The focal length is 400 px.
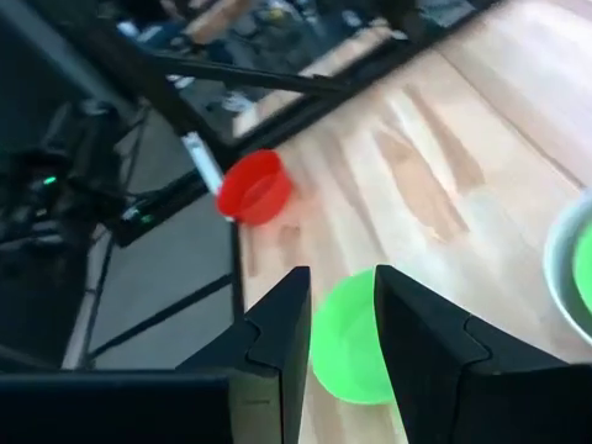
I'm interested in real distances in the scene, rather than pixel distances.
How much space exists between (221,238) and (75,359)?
2118mm

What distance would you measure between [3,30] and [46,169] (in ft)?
8.75

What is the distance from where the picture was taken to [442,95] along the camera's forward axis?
521mm

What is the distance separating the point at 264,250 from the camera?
546 millimetres

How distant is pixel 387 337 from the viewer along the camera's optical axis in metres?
0.09

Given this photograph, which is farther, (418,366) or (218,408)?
(418,366)

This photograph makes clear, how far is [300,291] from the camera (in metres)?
0.09

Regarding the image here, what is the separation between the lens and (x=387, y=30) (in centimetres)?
65.9

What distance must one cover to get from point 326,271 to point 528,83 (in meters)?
0.32

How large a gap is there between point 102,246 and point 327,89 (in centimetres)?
276.0

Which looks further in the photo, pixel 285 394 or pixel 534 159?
pixel 534 159

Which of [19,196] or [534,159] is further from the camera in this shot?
[19,196]

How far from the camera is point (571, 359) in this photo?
28.1cm

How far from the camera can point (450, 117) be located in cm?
49.0

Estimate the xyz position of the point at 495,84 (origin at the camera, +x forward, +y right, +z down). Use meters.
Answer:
(0.479, 0.243, -0.168)

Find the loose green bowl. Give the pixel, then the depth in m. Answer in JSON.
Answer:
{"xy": [343, 342], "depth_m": 0.390}

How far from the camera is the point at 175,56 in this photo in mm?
569

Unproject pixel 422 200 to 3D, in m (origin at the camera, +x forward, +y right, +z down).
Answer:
(0.442, 0.140, -0.024)
